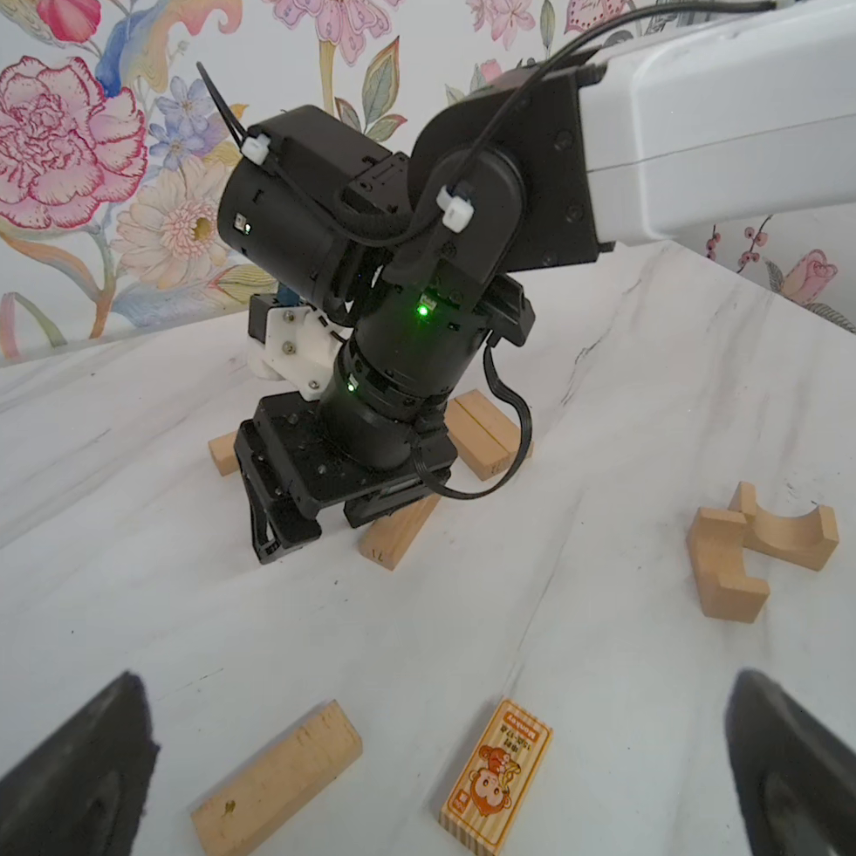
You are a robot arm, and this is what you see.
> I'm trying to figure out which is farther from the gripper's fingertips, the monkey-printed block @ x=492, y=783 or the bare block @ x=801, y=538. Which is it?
bare block
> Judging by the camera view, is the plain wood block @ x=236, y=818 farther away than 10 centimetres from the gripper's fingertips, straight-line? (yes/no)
Yes
